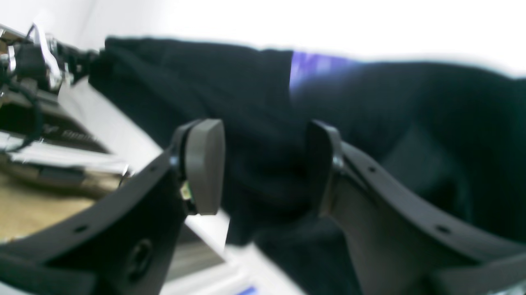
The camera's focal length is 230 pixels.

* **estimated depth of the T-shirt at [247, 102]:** 23 cm
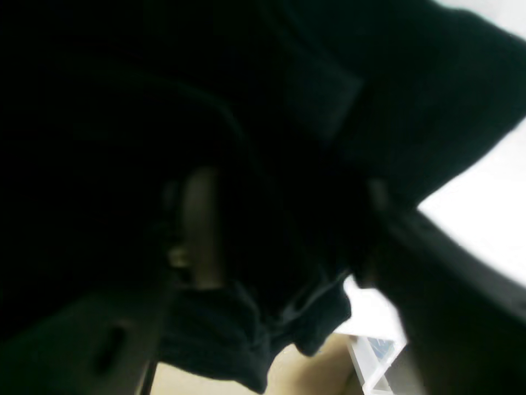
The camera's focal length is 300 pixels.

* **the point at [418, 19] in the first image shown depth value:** 19 cm
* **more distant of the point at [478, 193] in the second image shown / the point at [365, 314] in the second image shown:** the point at [365, 314] in the second image shown
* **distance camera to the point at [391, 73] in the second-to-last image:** 19 cm
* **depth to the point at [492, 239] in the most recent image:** 18 cm
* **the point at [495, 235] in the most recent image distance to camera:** 18 cm
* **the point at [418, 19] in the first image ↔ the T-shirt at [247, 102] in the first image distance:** 17 cm
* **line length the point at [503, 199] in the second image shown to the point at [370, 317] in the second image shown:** 11 cm
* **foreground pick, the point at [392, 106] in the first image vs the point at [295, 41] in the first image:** the point at [392, 106] in the first image
